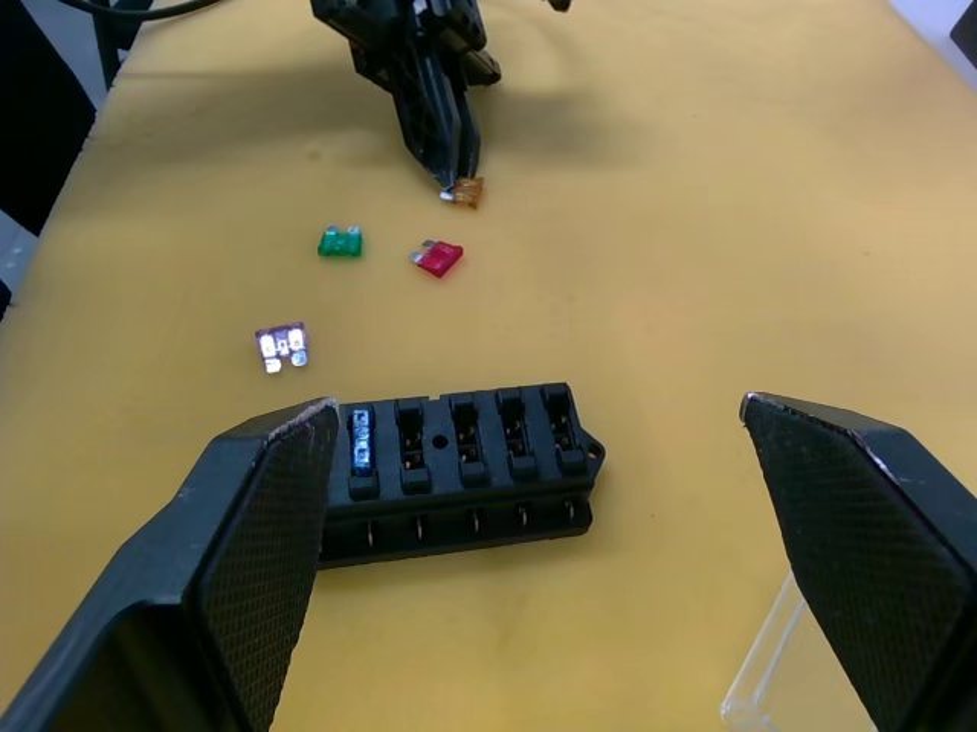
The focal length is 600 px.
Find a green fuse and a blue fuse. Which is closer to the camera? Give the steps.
Green fuse: at (338, 243), depth ≈ 26.2 cm
Blue fuse: at (361, 426), depth ≈ 17.9 cm
Depths: 17.9 < 26.2
Closer to the camera: blue fuse
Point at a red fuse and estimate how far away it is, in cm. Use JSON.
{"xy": [438, 255], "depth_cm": 26.3}
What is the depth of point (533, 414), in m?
0.190
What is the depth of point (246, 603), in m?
0.065
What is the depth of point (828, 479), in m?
0.079
